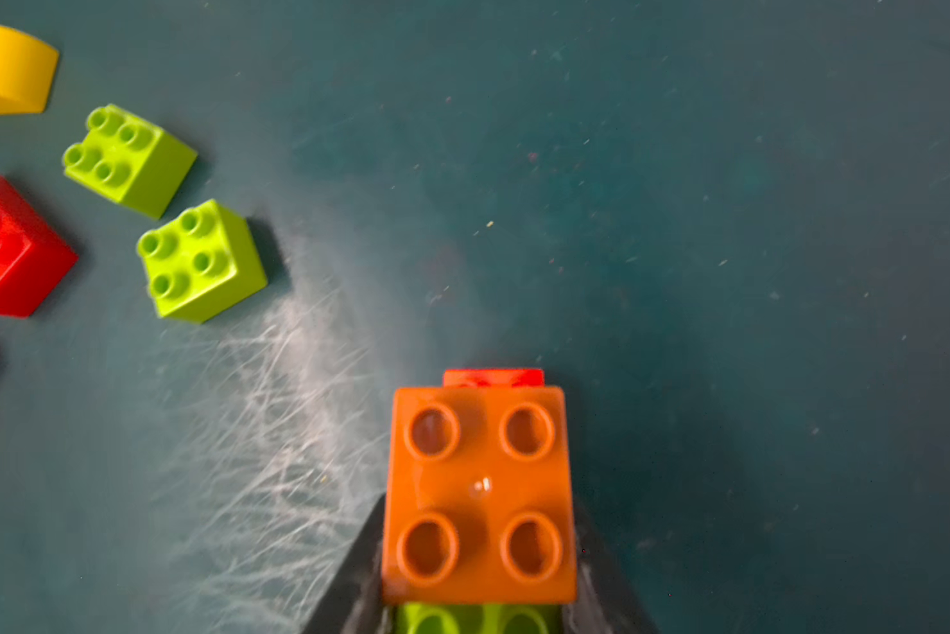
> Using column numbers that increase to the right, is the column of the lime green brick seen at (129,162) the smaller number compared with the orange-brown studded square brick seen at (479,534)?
Yes.
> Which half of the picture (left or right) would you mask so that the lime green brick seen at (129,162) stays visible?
Right.
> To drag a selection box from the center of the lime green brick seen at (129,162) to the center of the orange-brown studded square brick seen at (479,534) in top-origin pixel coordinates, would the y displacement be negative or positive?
Positive.
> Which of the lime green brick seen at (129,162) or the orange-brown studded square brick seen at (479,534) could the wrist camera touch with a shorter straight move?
The orange-brown studded square brick.
